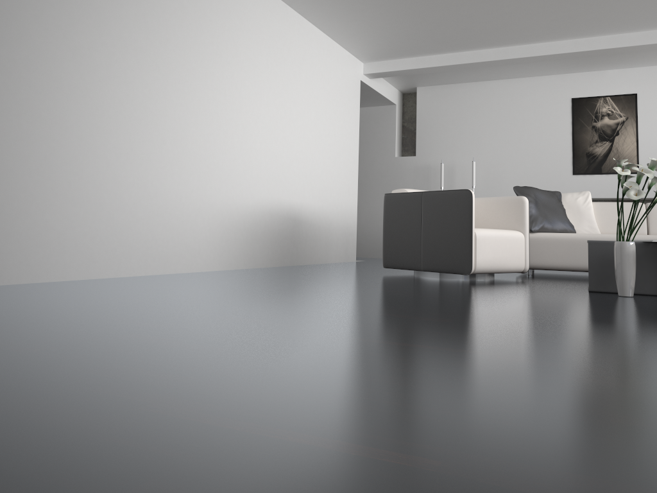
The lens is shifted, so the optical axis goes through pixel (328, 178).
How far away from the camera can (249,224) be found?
15.7ft

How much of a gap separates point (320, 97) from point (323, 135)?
407 millimetres

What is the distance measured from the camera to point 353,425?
87 cm

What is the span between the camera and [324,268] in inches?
206

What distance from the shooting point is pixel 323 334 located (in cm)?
166

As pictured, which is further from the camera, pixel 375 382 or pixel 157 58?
pixel 157 58

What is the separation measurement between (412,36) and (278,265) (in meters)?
2.91

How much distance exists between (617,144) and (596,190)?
2.03 feet

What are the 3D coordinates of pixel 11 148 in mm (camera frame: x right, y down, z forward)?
(-1606, -152, 2859)

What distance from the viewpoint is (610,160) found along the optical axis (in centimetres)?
705

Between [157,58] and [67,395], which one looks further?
[157,58]

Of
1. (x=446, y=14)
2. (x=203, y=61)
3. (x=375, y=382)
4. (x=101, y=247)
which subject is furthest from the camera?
(x=446, y=14)

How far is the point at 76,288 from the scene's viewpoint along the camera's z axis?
2755 millimetres

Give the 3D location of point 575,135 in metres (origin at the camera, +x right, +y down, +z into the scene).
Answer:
(3.18, -0.55, 7.25)

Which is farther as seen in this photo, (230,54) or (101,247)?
(230,54)

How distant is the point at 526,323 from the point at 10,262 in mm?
2453

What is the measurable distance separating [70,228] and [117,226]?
0.35 meters

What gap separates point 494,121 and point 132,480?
24.9 feet

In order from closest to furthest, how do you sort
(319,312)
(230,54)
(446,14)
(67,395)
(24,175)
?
1. (67,395)
2. (319,312)
3. (24,175)
4. (230,54)
5. (446,14)

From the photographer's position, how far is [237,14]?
4.69m

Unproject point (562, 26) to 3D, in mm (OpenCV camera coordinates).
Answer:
(2395, -1556, 5786)

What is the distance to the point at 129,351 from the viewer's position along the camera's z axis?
135 cm

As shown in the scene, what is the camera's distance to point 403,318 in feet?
6.78
